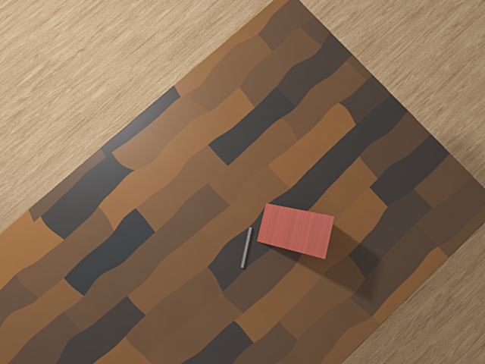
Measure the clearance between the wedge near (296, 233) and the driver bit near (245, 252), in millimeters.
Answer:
roughly 15 millimetres
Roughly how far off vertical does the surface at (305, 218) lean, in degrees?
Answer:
roughly 56 deg
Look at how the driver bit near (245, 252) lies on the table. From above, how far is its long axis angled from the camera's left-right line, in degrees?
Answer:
roughly 78 deg
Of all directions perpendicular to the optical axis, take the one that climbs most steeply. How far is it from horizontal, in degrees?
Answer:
roughly 7 deg
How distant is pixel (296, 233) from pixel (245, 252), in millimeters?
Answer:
roughly 112 millimetres
